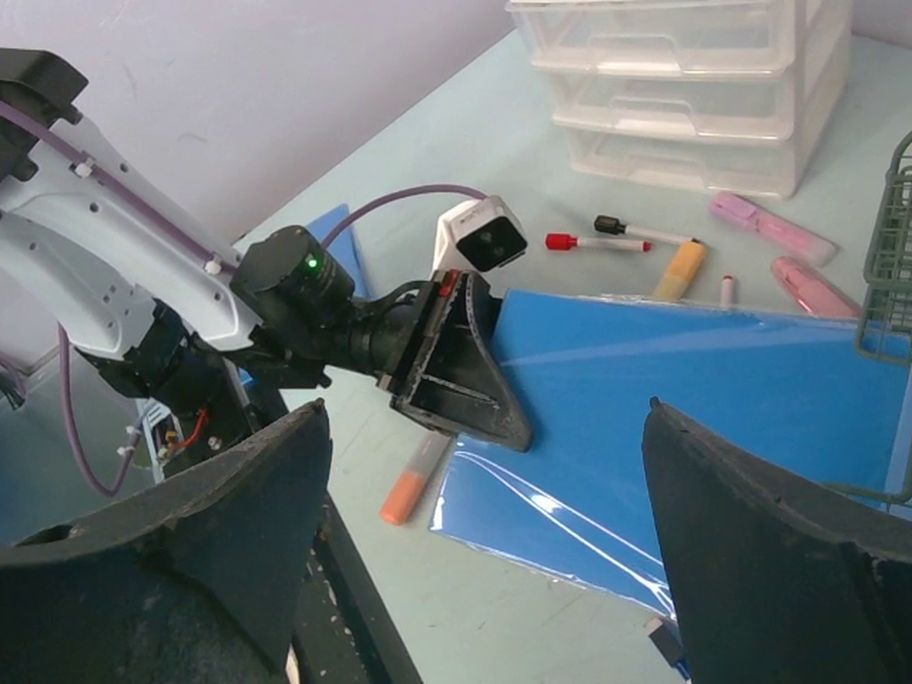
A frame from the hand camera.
Going by the photo, to move the orange highlighter @ <405, 495> to where the yellow highlighter @ <677, 277> is, would you go right or left?
Right.
With respect to the picture, does the yellow highlighter @ <677, 277> head down or up to reach the orange highlighter @ <405, 495>?
Down.
